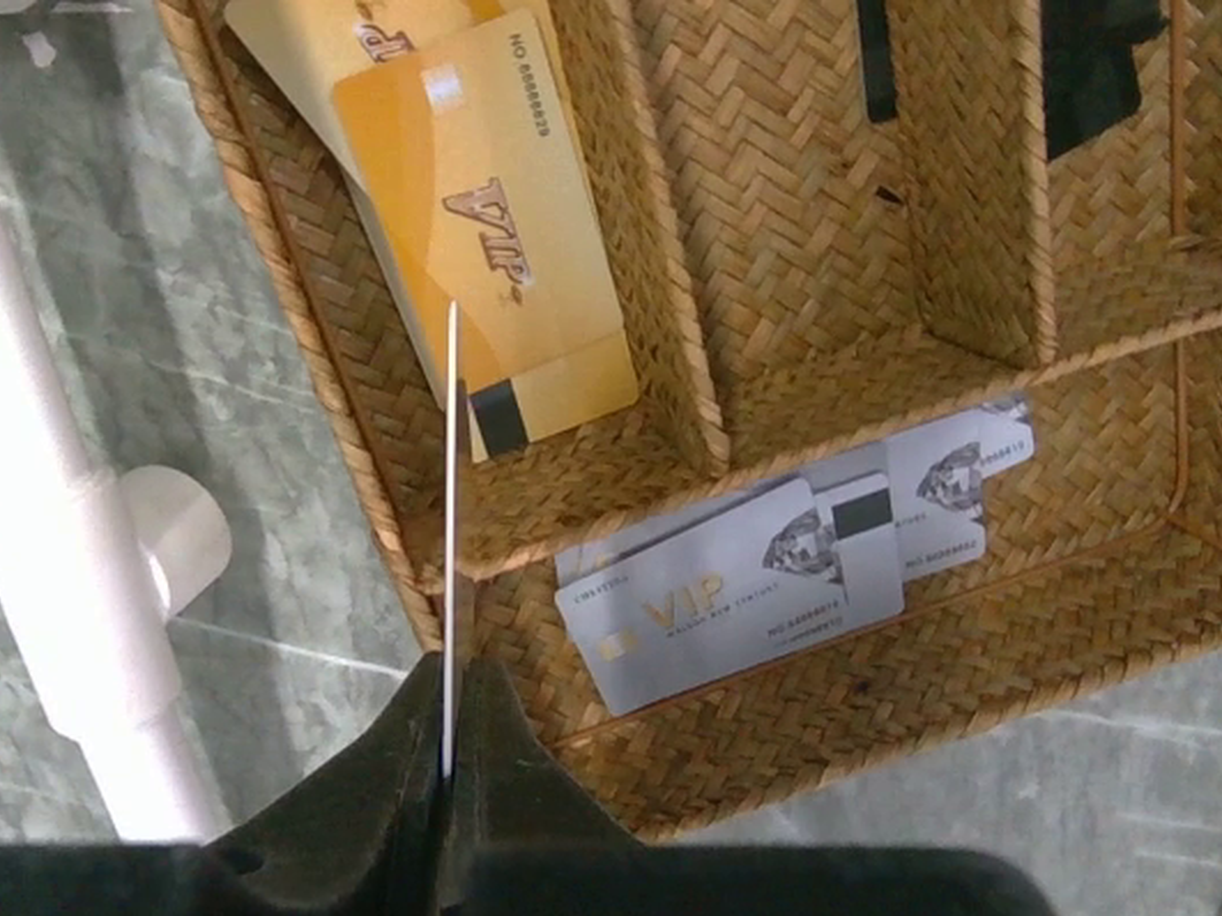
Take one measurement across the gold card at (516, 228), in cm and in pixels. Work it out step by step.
Real size ≈ 5.4 cm
Opposite edges: (397, 271), (590, 202)
Size in the image = sqrt((590 - 397)^2 + (271 - 202)^2) = 205 px
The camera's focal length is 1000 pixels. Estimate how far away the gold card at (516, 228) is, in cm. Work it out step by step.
Distance = focal length * real size / size in the image = 1000 * 5.4 / 205 = 26.3 cm
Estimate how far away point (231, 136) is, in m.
0.194
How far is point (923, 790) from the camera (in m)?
0.380
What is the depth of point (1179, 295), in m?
0.260
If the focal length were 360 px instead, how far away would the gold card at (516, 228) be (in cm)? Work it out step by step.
Distance = focal length * real size / size in the image = 360 * 5.4 / 205 = 9.5 cm
